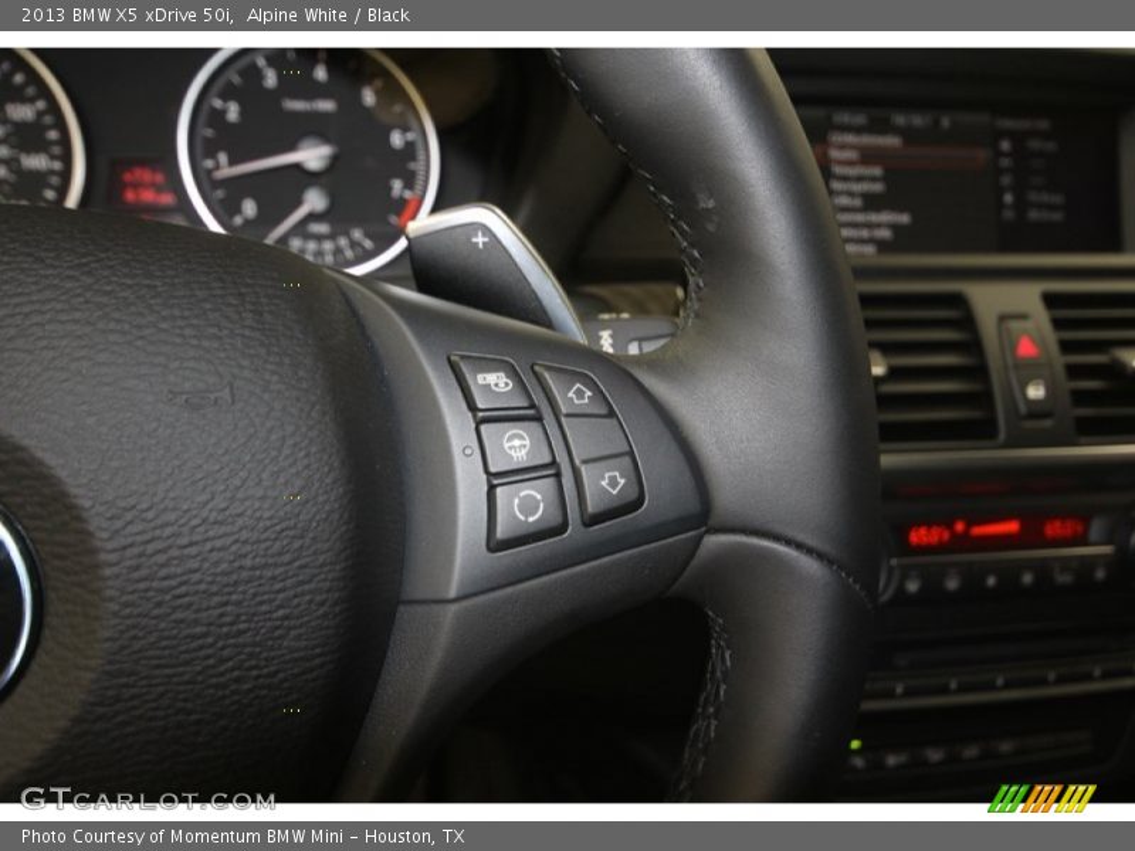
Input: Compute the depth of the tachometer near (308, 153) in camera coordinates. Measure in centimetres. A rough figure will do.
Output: 71
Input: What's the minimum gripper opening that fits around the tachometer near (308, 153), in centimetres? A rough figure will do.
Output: 11
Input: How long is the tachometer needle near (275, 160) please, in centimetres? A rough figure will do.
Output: 6
